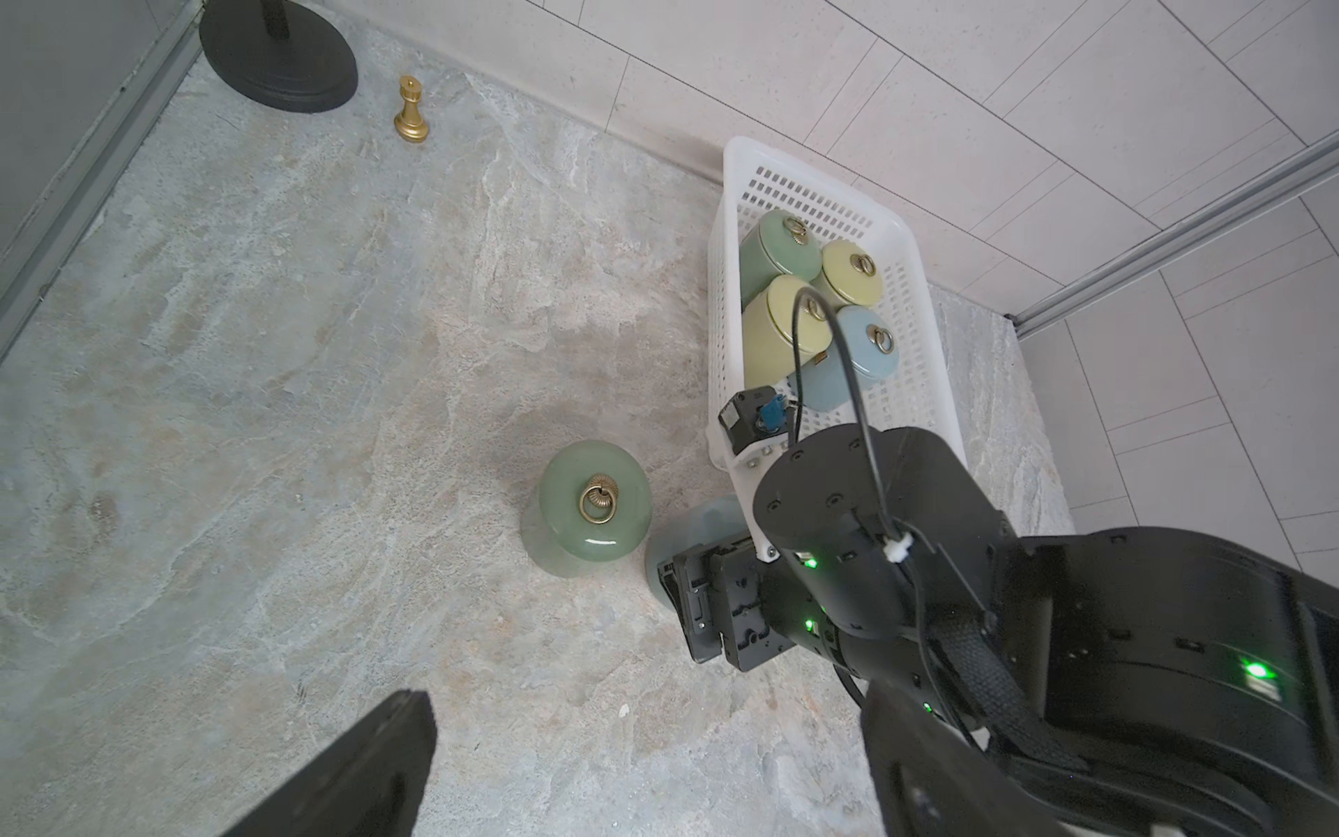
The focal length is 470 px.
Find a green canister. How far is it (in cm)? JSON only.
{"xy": [588, 513], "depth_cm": 29.2}
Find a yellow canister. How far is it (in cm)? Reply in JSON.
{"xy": [848, 283], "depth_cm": 48.4}
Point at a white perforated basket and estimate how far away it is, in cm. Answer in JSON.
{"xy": [769, 181], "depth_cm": 50.8}
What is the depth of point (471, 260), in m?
0.42
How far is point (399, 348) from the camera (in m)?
0.37
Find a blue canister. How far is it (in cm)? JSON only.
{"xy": [867, 335], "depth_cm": 46.5}
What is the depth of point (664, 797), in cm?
33.8
